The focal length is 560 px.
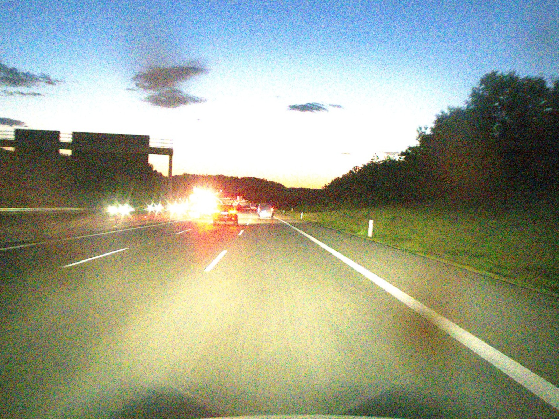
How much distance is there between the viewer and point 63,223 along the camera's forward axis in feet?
90.4

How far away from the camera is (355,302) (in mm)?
9157

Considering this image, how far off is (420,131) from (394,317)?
74.3 m

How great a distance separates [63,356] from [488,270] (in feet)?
37.8

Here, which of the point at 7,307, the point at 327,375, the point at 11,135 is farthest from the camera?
the point at 11,135

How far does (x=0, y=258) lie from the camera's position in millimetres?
15096

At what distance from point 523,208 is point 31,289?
2164 centimetres

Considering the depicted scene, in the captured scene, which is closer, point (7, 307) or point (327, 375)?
point (327, 375)

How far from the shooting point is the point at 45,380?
491cm

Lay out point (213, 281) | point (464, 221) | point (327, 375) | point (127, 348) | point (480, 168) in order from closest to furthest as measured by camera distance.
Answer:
1. point (327, 375)
2. point (127, 348)
3. point (213, 281)
4. point (464, 221)
5. point (480, 168)

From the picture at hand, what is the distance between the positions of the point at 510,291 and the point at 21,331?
8644 mm

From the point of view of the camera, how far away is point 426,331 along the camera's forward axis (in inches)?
281

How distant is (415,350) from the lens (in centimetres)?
609

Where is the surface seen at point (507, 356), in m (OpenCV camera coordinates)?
(2.41, 1.48, 5.96)

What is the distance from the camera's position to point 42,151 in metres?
65.4

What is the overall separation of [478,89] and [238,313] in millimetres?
79086

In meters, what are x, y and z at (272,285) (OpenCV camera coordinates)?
(-0.14, 1.41, 10.96)

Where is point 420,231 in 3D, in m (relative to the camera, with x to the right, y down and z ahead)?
(8.21, 1.23, 32.76)

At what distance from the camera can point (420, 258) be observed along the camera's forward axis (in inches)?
695

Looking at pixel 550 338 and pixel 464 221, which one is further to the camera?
pixel 464 221

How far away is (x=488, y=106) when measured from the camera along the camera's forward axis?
70.0m

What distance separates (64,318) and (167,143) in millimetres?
58981

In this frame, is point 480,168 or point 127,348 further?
point 480,168
